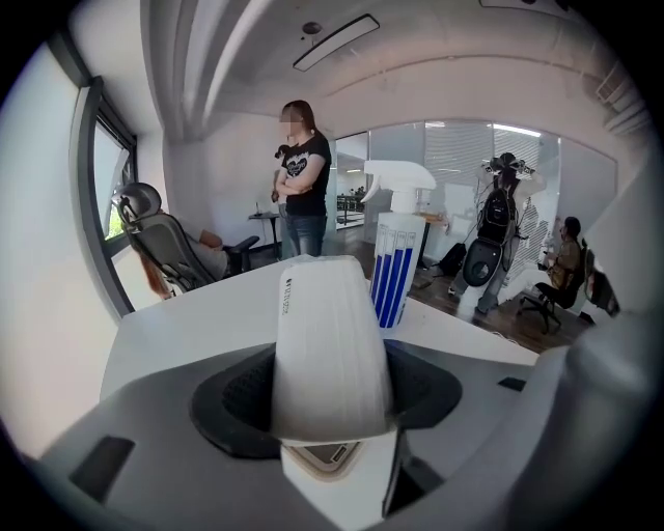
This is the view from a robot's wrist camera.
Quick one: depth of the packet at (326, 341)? That's 2.7 inches.
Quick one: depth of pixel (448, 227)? That's 86.8 inches.
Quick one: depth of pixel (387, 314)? That's 8.8 inches.
